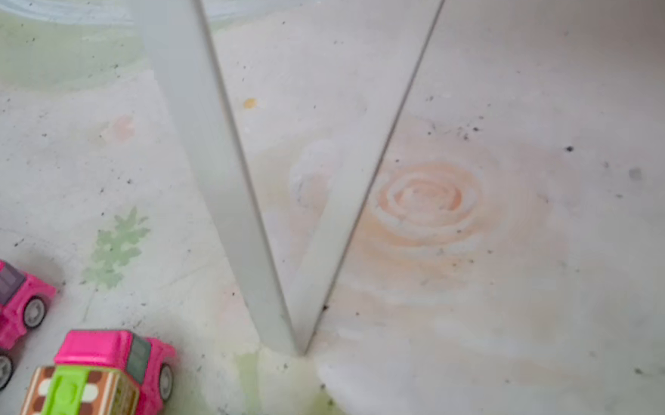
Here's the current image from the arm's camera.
Operator: How far is the spot at x=576, y=119 from where the picture was taken? In cm, please.
Robot: About 20.0 cm.
Operator: How far is the spot at x=54, y=11 from where the picture was taken? In cm, please.
Robot: About 29.7 cm.
Operator: How far is the spot at x=535, y=331 from where the picture was taken? In cm, please.
Robot: About 15.1 cm.
Operator: How far is the spot at x=614, y=411 from where the picture was taken? In cm, please.
Robot: About 13.7 cm.
